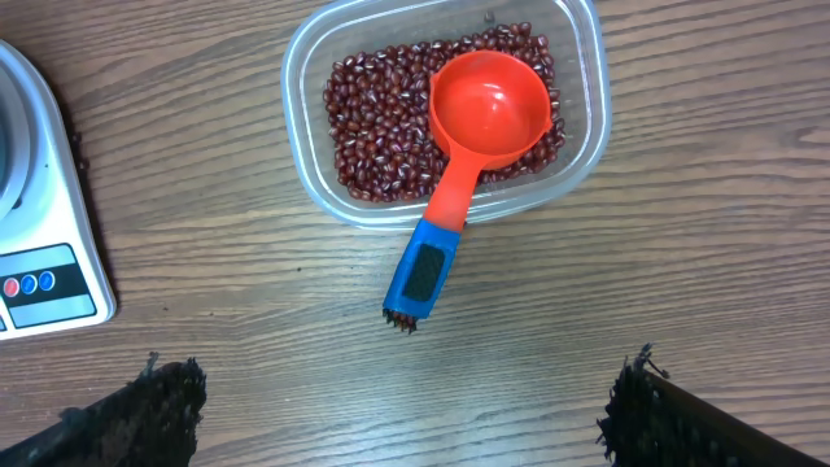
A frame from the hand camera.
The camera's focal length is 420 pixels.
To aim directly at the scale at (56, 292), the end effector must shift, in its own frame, down.
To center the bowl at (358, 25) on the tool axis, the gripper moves 0.029 m to the left and 0.078 m up.
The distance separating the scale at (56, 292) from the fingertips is 0.328 m.
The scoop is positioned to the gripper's right.
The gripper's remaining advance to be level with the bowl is 0.170 m.
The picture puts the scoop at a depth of 0.242 m.
